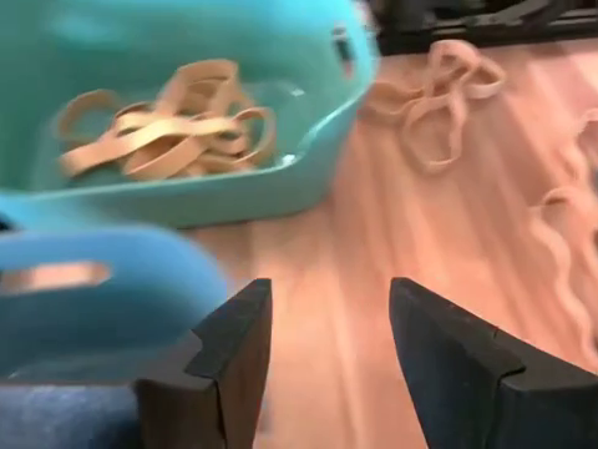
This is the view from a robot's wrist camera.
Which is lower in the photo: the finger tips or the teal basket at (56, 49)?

the finger tips

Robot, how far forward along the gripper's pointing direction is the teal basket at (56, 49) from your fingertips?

265 millimetres

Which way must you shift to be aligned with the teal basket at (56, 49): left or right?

left

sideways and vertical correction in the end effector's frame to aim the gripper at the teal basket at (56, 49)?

left 213 millimetres, then up 82 millimetres

